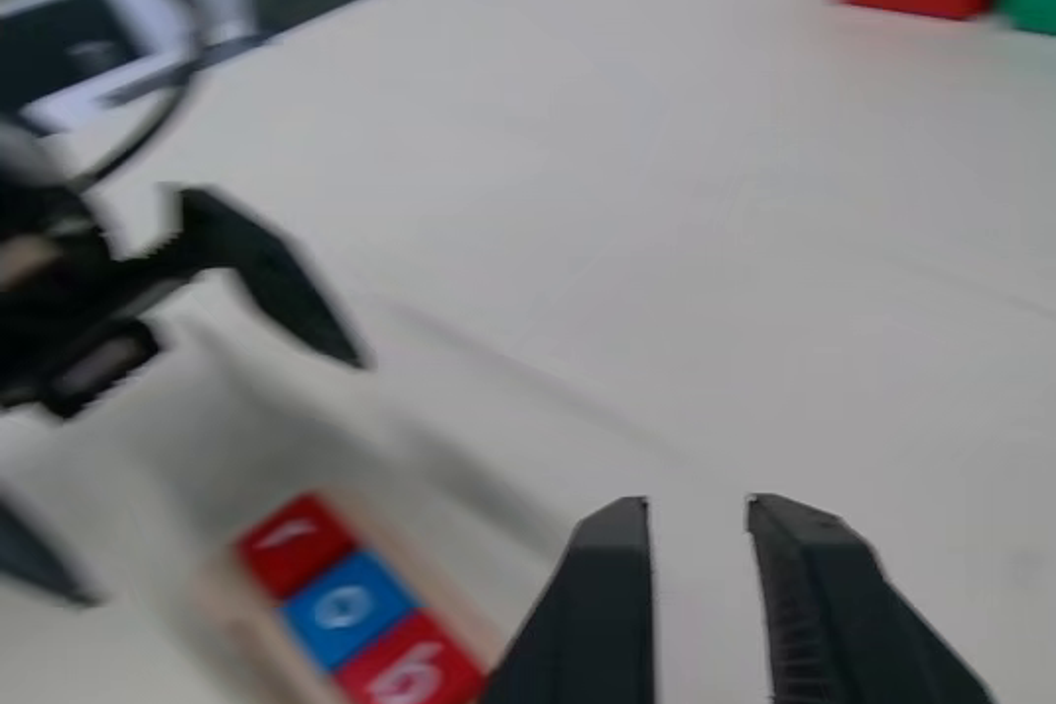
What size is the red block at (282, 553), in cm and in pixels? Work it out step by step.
Real size ≈ 3.0 cm
Edge pixels: (253, 575), (336, 516)
Size in the image = √((336 − 253)² + (575 − 516)²) = 102 px
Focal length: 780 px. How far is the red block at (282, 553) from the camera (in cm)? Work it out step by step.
Distance from the camera = focal length × real size / size in the image = 780 × 3.0 / 102 = 22.9 cm
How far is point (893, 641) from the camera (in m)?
0.067
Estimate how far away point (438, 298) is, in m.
0.348
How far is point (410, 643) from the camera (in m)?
0.215
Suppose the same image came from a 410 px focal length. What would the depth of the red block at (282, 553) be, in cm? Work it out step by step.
Distance from the camera = focal length × real size / size in the image = 410 × 3.0 / 102 = 12.1 cm
